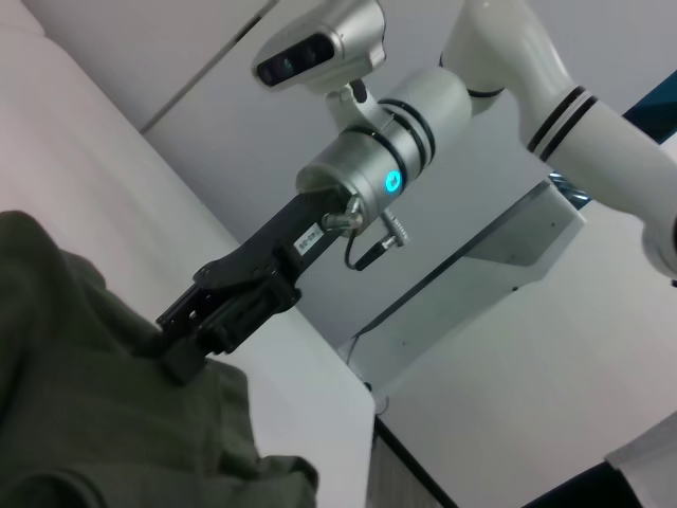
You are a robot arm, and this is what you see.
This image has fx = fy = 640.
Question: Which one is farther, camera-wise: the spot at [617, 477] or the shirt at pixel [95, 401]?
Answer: the spot at [617, 477]

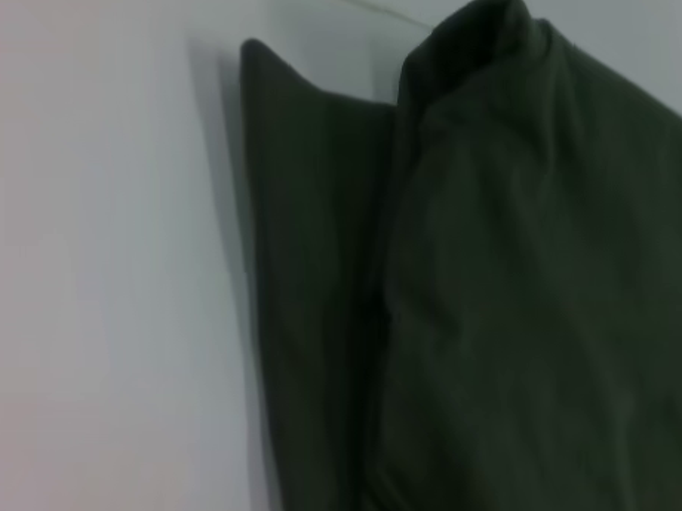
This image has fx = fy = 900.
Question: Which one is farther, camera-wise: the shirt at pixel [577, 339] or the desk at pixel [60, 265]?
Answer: the shirt

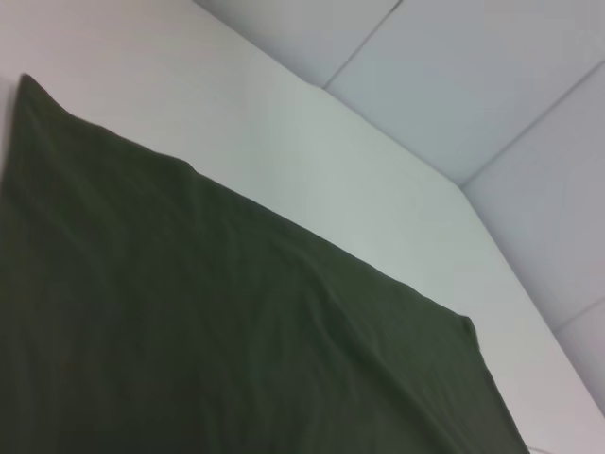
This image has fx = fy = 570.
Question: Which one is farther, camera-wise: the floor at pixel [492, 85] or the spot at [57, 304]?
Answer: the floor at pixel [492, 85]

